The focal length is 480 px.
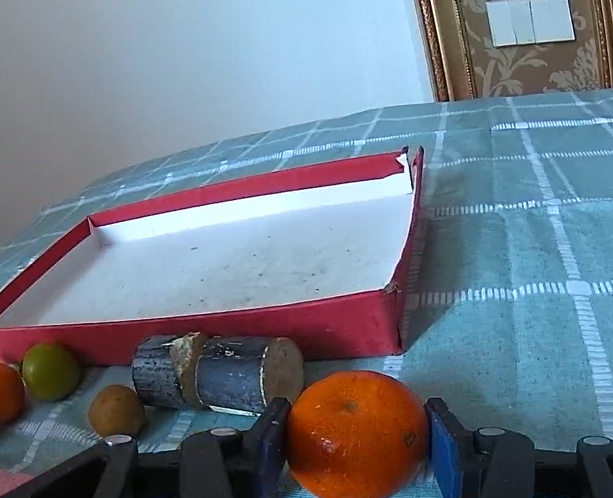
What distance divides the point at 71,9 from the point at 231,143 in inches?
21.47

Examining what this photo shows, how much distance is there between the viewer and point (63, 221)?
2.091 ft

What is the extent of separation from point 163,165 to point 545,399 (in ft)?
2.305

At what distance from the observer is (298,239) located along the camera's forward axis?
33.2cm

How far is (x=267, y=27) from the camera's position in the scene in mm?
873

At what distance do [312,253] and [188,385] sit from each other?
0.459 ft

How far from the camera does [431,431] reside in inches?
4.53

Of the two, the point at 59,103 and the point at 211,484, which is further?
the point at 59,103

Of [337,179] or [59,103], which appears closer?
[337,179]

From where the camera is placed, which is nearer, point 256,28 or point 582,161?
point 582,161

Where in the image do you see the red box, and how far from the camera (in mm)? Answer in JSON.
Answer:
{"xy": [246, 326], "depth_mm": 208}

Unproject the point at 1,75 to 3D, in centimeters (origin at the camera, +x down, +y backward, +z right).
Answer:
(-41.4, -90.1, -71.3)

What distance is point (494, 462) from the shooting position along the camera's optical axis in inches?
2.99

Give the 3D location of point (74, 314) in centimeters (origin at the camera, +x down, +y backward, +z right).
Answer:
(4.5, -32.7, -17.3)

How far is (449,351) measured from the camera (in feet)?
0.641

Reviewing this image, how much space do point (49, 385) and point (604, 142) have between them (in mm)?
466

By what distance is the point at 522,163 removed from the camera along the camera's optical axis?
1.192ft

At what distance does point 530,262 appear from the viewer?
9.31 inches

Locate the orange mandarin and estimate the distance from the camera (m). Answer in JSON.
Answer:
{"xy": [357, 437], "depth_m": 0.111}
